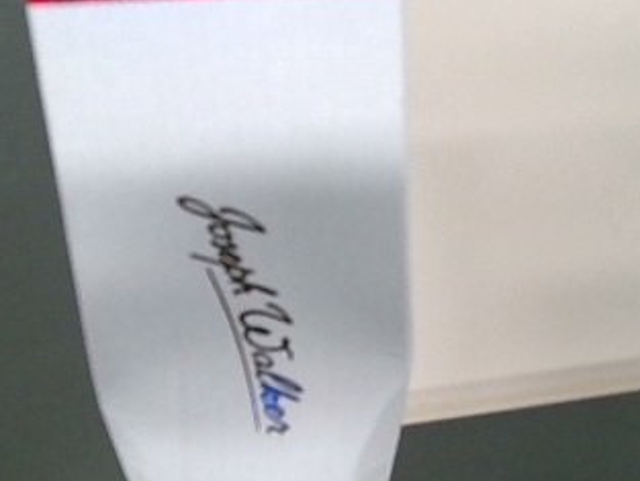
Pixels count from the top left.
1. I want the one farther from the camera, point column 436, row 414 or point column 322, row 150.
Point column 436, row 414.
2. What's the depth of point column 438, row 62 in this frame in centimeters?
Approximately 43.1cm.
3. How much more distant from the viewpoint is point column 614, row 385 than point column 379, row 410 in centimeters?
Approximately 36.6cm.
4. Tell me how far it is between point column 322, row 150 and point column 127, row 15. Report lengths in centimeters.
Approximately 2.6cm.
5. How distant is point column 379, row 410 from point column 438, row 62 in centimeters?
Approximately 35.3cm.
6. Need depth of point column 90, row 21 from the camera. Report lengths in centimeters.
Approximately 8.7cm.
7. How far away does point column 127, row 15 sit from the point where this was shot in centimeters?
Approximately 8.7cm.
